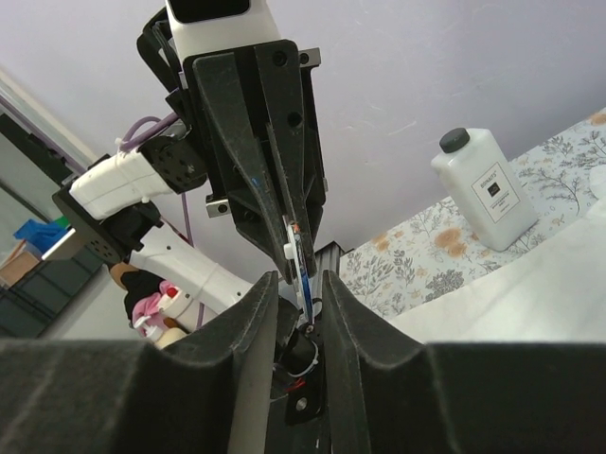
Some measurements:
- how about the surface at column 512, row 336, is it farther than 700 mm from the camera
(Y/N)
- N.
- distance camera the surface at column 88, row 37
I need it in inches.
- 26.4 in.
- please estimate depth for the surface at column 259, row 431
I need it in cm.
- 8.8 cm.
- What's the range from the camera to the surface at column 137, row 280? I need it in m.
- 1.023 m.
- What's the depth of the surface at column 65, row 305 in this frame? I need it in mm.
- 2244 mm.
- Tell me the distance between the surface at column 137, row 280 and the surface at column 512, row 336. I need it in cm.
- 92.2 cm.
